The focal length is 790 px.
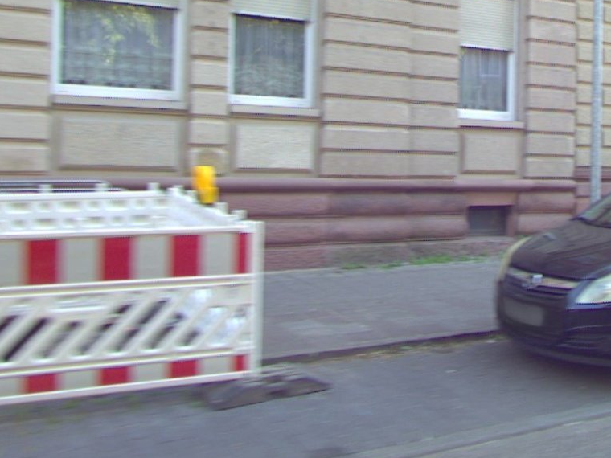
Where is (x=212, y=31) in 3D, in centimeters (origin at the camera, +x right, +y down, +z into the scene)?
(-103, -215, 899)

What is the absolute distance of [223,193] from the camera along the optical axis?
30.2ft

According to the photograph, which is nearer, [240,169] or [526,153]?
[240,169]

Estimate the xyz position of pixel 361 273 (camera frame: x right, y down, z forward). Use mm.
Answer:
(656, 483, 9137)

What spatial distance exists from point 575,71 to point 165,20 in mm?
5931

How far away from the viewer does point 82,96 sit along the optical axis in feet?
28.1

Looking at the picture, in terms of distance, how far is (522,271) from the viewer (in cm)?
565

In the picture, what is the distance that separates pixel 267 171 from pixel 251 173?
0.30m

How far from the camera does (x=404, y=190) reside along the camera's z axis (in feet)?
33.7

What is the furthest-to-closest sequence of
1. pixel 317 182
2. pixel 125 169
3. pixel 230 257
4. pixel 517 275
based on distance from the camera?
1. pixel 317 182
2. pixel 125 169
3. pixel 517 275
4. pixel 230 257

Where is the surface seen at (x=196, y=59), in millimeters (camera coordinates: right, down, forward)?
(-1197, -1824, 8949)

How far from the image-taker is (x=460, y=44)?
425 inches

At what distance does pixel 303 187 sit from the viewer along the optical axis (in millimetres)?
9577

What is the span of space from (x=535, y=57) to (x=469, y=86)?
106 centimetres

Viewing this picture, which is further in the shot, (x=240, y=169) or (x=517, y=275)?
(x=240, y=169)

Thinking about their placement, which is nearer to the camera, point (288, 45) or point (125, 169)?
point (125, 169)

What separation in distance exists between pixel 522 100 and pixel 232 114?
4.26 meters

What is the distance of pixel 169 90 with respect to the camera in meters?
9.14

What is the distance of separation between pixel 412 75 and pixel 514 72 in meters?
1.76

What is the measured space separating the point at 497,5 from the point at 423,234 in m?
3.38

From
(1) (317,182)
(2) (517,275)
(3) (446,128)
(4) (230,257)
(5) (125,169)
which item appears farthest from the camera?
(3) (446,128)

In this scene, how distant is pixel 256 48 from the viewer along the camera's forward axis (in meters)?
9.56

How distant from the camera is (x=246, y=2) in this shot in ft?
30.8
